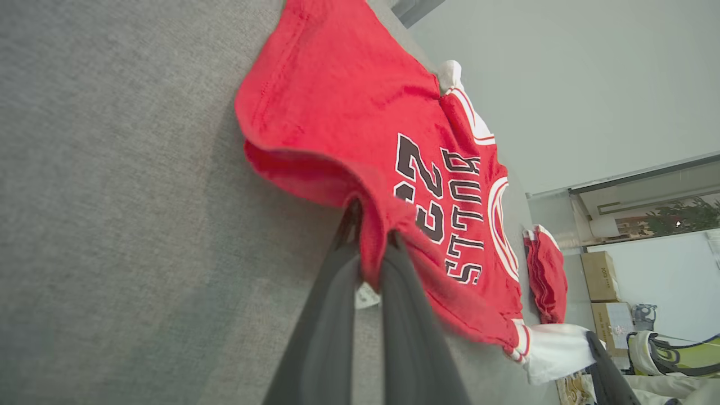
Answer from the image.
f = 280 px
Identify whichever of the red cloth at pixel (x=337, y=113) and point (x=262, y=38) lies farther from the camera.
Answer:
The red cloth at pixel (x=337, y=113) is more distant.
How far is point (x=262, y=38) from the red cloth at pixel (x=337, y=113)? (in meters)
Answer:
About 0.073m.
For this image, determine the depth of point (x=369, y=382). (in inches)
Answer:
7.7in, roughly.
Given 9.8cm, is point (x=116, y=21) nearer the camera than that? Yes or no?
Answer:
no
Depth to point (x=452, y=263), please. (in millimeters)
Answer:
Close to 280mm.
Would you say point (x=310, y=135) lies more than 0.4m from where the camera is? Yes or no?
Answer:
no
